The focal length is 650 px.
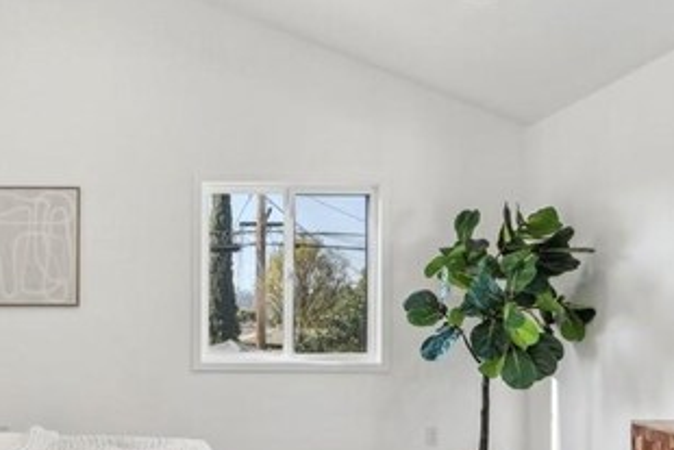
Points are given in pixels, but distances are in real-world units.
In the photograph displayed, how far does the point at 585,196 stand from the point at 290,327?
73.7 inches

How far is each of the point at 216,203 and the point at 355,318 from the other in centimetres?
121

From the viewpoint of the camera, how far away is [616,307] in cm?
377

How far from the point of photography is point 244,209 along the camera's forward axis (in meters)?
4.36

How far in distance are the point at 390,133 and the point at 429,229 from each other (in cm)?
67

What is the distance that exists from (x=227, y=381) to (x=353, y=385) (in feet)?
2.68

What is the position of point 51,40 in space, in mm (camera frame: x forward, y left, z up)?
(4088, 1843, 1191)

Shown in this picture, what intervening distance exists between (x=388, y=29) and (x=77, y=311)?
251 centimetres

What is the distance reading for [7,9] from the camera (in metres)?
4.05

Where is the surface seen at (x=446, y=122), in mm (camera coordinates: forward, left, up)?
(4573, -663, 630)

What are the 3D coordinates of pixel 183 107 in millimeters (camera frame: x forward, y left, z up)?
(4222, 1005, 752)

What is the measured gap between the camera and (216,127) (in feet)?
14.0

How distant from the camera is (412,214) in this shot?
175 inches

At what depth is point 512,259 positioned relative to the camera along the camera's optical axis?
12.0ft

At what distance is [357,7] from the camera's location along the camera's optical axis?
391cm

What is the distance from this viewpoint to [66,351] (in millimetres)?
3818

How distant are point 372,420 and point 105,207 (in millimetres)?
2206

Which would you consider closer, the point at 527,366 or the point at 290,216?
the point at 527,366

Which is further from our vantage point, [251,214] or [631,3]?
[251,214]

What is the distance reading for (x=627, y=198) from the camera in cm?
379
